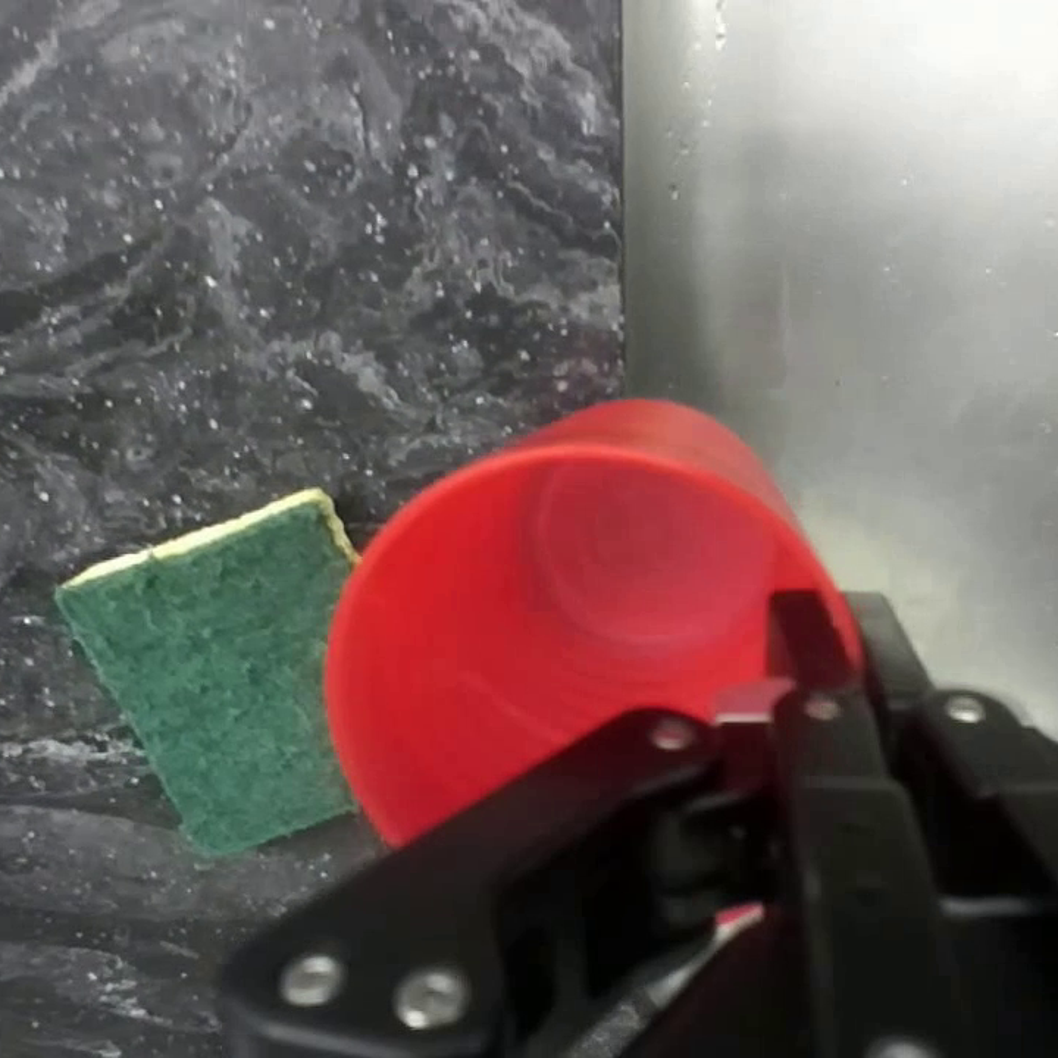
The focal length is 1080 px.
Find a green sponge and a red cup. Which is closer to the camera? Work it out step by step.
Green sponge: pixel (219, 676), depth ≈ 26.4 cm
Red cup: pixel (587, 587), depth ≈ 23.4 cm
Comparison: 23.4 < 26.4
Closer to the camera: red cup
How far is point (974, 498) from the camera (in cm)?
40.5
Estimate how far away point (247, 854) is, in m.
0.301
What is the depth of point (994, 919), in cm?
9.5
